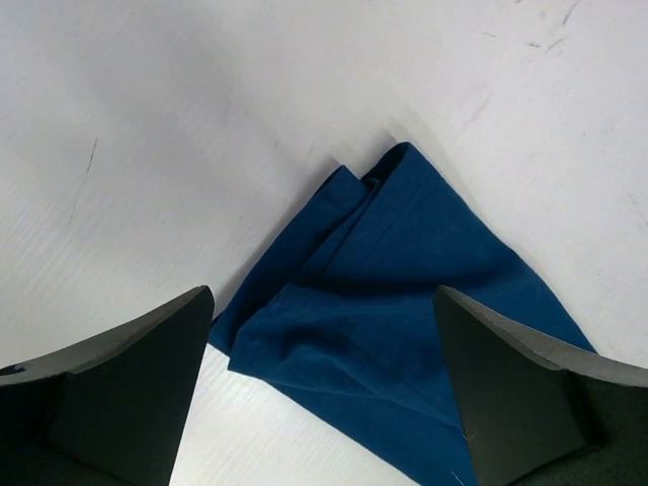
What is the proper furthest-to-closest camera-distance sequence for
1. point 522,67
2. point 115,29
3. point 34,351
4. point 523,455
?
1. point 522,67
2. point 34,351
3. point 115,29
4. point 523,455

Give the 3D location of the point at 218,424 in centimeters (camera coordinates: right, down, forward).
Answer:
(-6.7, 10.9, 24.6)

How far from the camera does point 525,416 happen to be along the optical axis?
0.082 meters

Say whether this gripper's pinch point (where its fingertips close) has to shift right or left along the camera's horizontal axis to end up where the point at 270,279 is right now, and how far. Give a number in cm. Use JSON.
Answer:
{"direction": "left", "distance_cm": 3.0}

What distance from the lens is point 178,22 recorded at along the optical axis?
192 mm

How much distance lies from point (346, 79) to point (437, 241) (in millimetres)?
110

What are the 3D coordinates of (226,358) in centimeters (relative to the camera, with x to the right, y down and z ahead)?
(-6.0, 6.6, 23.7)

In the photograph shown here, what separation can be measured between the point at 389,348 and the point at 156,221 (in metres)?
0.159

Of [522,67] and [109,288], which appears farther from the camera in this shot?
[522,67]

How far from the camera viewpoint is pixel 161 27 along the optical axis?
0.190 metres

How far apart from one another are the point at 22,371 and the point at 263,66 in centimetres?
18.0

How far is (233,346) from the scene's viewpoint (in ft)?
0.715

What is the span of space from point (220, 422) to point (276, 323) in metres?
0.082

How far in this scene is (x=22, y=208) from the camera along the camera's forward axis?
19.1 cm

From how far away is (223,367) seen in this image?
0.238 m

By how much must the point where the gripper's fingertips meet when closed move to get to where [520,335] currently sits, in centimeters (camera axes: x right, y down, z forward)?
(4.8, 0.4, -5.5)

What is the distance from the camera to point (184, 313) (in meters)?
0.121

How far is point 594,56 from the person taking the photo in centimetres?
26.1

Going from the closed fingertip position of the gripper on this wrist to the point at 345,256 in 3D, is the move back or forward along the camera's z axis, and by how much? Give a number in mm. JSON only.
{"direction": "forward", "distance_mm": 84}

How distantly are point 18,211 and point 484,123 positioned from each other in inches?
10.38

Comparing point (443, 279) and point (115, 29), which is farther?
point (443, 279)

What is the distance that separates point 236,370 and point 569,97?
275 mm

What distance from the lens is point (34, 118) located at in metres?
0.184

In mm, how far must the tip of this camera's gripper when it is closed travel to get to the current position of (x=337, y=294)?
88

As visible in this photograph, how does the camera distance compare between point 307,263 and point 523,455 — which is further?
point 307,263

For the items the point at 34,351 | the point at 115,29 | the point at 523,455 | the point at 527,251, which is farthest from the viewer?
the point at 527,251

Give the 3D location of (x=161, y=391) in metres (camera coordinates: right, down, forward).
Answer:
(-0.044, 0.038, 0.105)
